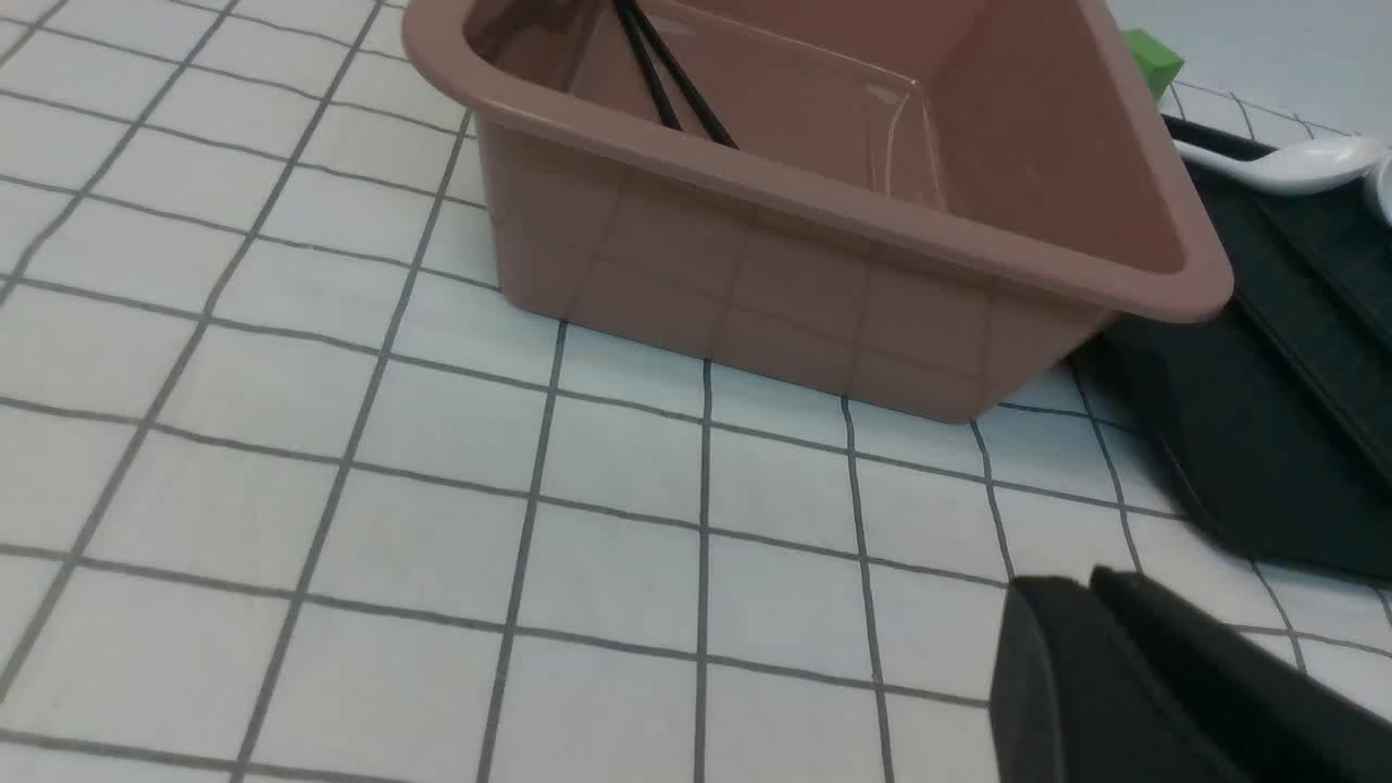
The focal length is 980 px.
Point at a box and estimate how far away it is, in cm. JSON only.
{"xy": [761, 295], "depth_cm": 27.6}
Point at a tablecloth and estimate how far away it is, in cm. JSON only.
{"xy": [326, 489], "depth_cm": 24.2}
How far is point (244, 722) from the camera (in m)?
0.201
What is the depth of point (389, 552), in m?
0.235
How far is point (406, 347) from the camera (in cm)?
28.0
